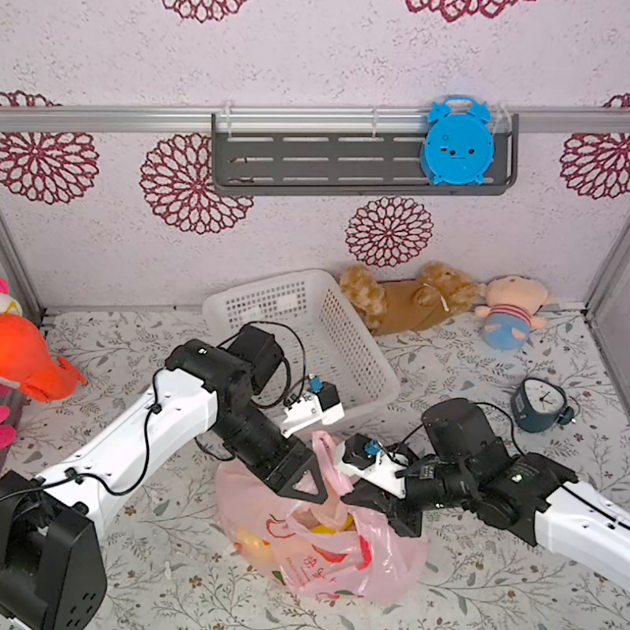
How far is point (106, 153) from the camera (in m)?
1.010
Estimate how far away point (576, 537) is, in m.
0.536
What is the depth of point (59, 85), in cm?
91.5
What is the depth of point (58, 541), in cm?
44.5
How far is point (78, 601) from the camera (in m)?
0.481
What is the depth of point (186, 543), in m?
0.917
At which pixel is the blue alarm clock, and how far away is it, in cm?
(458, 136), 91.7 cm
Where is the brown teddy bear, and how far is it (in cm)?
(429, 301), 109.1 cm
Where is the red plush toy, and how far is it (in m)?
(18, 351), 0.888 m
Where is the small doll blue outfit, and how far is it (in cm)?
(511, 310), 114.2 cm
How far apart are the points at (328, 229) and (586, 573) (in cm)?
73.2
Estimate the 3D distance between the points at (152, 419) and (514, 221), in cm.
86.8
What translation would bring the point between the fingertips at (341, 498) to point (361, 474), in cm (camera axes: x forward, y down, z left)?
-9.7, -4.9, -1.4
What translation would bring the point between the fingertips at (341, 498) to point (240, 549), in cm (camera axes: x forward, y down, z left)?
12.3, 10.6, 14.2
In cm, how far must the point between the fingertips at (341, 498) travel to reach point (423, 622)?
24.0
